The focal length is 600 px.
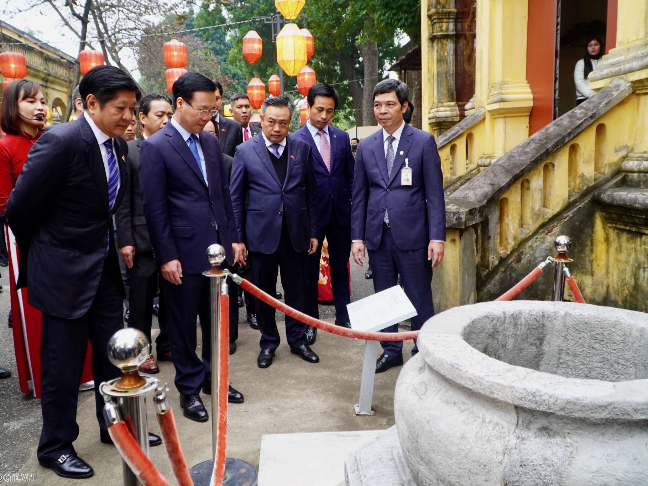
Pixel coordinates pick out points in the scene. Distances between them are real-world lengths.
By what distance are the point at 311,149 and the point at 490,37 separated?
12.6 feet

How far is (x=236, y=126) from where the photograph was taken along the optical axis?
6628 mm

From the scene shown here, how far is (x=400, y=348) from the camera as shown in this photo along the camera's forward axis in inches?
176

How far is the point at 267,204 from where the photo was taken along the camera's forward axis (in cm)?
456

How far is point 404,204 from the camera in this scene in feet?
13.7

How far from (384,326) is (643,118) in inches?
111

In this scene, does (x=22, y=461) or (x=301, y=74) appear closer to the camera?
(x=22, y=461)

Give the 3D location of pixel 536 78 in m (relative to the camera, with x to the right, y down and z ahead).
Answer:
(2.60, -2.02, 7.33)

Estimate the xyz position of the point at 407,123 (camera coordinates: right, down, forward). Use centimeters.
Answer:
(66, -94, 471)

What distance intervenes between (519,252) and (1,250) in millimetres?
6929

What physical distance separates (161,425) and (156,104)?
3.41 m

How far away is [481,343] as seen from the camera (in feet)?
8.22

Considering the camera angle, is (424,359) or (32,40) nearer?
(424,359)

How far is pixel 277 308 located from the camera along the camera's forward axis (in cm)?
338

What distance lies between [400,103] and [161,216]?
1.85 m

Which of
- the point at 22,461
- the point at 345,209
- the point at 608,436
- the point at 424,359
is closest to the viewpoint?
the point at 608,436

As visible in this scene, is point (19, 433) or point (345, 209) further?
point (345, 209)

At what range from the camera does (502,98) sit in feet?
23.8

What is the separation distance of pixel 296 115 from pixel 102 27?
28.2 m

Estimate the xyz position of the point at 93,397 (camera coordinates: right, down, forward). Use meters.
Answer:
(-1.59, 1.07, 4.11)

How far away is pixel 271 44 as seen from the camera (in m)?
29.8

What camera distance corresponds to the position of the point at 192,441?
11.3ft

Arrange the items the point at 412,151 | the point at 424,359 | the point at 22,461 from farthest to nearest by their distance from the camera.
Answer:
1. the point at 412,151
2. the point at 22,461
3. the point at 424,359
